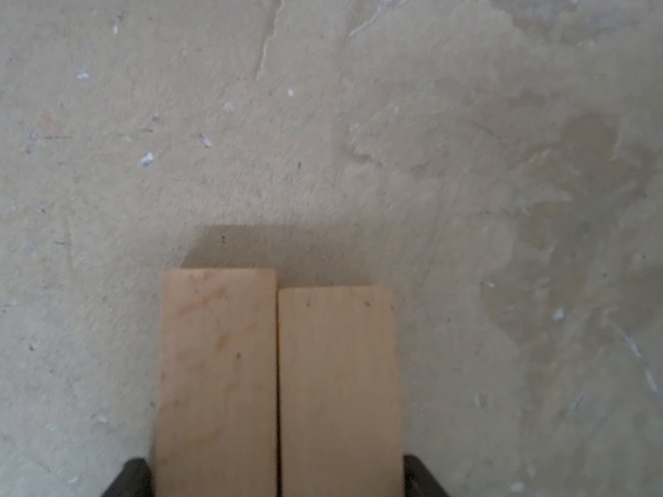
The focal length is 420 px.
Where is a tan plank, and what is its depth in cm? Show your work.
Position in the image: (215, 422)
Endpoints: (155, 444), (276, 444)
Apparent size = 276 - 155 = 121 px
Actual size ≈ 2.4 cm
Depth = focal length · actual size / apparent size = 420 · 2.4 / 121 = 8.3 cm
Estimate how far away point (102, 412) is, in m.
0.101
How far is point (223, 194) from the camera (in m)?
0.106
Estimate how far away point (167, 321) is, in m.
0.088
